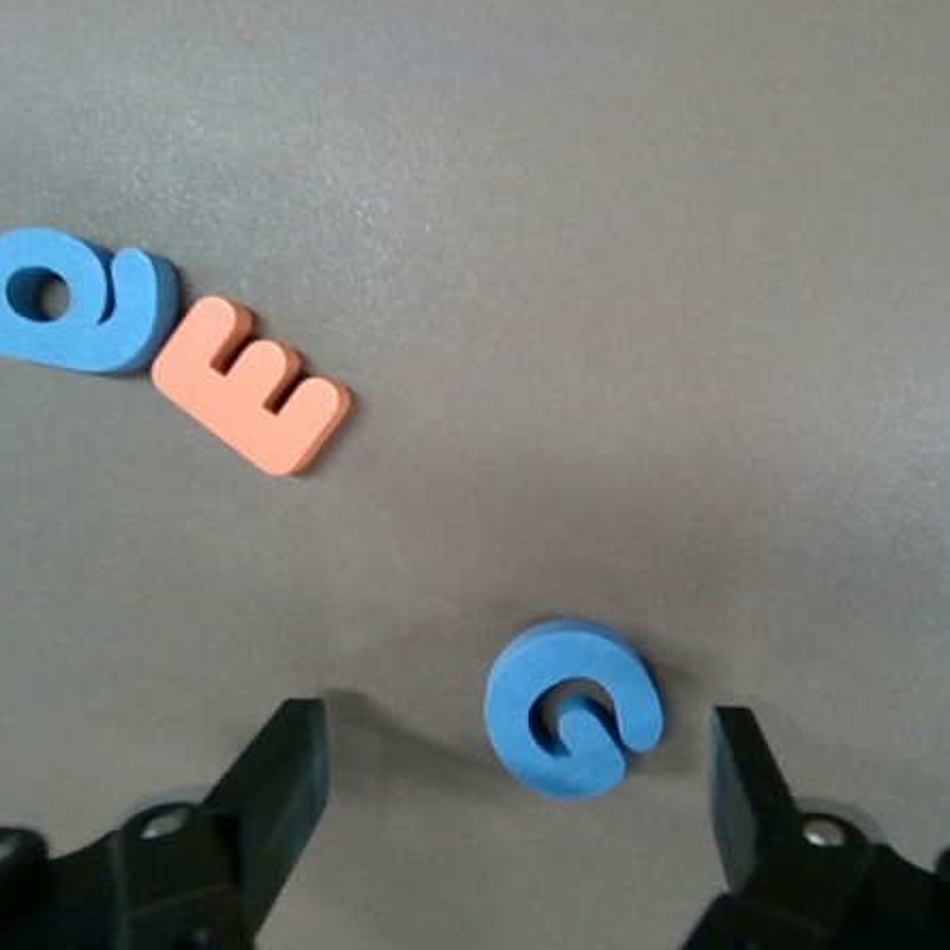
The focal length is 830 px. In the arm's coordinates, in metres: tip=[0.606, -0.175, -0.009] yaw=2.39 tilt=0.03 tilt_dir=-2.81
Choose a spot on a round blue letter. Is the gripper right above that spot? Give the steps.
Round blue letter: at (574, 709)
Spot straight below the gripper: (517, 758)
Gap right in the image ≈ 0.011 m
Gap up in the image ≈ 0.014 m
Image right, in the arm's axes = (cos(yaw), sin(yaw)) = (cos(2.39), sin(2.39)) = (-0.731, 0.683)
Image up, in the arm's axes = (-sin(yaw), cos(yaw)) = (-0.683, -0.731)
Move = gap right × image right + gap up × image up = 0.011 × (-0.731, 0.683) + 0.014 × (-0.683, -0.731) = (-0.018, -0.003) m
Target = tip + move = (0.606, -0.175) + (-0.018, -0.003) = (0.588, -0.178) m
Distance to move = √((-0.018)² + (-0.003)²) = 0.018 m
Lined up (within 0.02 m)? 0.018 < 0.02, so yes
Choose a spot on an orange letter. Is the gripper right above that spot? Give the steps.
Orange letter: at (253, 384)
Spot straight below the gripper: (517, 758)
Gap right in the image ≈ -0.044 m
Gap up in the image ≈ 0.075 m
Image right, in the arm's axes = (cos(yaw), sin(yaw)) = (cos(2.39), sin(2.39)) = (-0.731, 0.683)
Image up, in the arm's axes = (-sin(yaw), cos(yaw)) = (-0.683, -0.731)
Move = gap right × image right + gap up × image up = -0.044 × (-0.731, 0.683) + 0.075 × (-0.683, -0.731) = (-0.019, -0.085) m
Target = tip + move = (0.606, -0.175) + (-0.019, -0.085) = (0.587, -0.260) m
Distance to move = √((-0.019)² + (-0.085)²) = 0.087 m
Lined up (within 0.02 m)? 0.087 ≥ 0.02, so no
